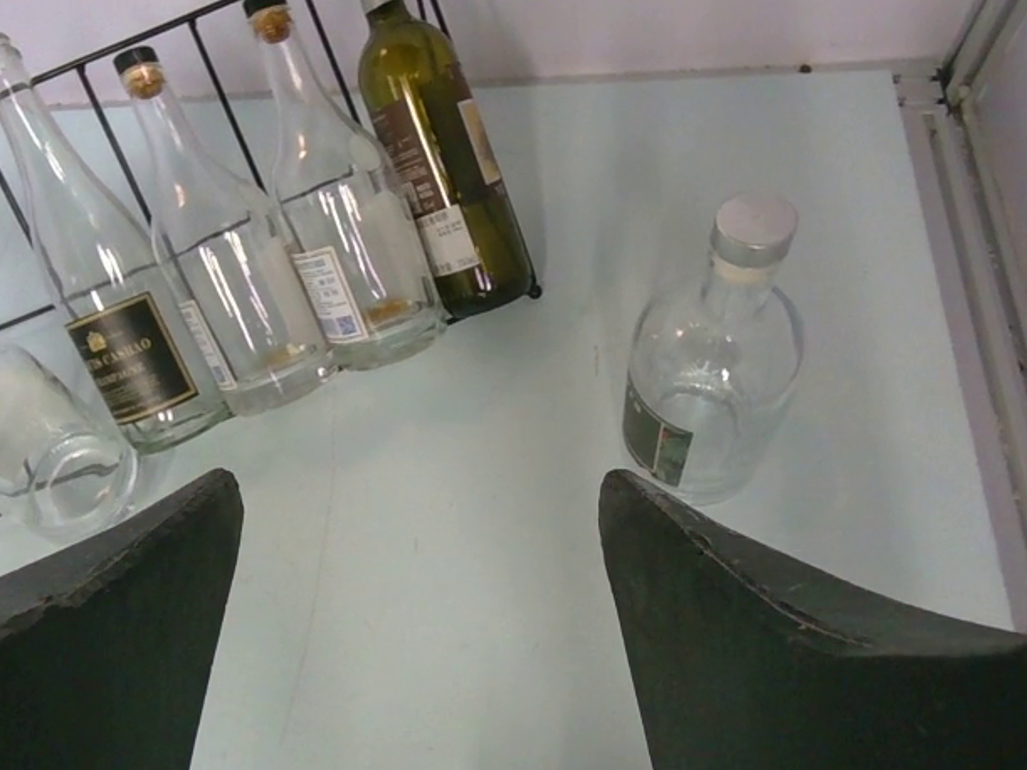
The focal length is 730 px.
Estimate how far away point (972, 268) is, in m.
0.556
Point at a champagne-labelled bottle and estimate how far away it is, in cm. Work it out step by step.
Pixel: (118, 300)
Edge pixels: (41, 259), (128, 213)
Size in the image = sqrt((128 - 41)^2 + (259 - 213)^2) = 98 px
Actual size: about 7.0 cm
Distance from the camera = focal length * actual size / size in the image = 730 * 7.0 / 98 = 52.1 cm
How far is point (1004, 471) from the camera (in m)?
0.472
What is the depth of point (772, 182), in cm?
60.3
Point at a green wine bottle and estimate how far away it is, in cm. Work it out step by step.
Pixel: (416, 91)
Edge pixels: (395, 162), (484, 127)
Size in the image = sqrt((484 - 395)^2 + (162 - 127)^2) = 96 px
Actual size: about 6.9 cm
Distance from the camera = focal length * actual size / size in the image = 730 * 6.9 / 96 = 52.5 cm
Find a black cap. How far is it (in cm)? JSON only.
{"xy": [138, 56], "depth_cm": 47.1}
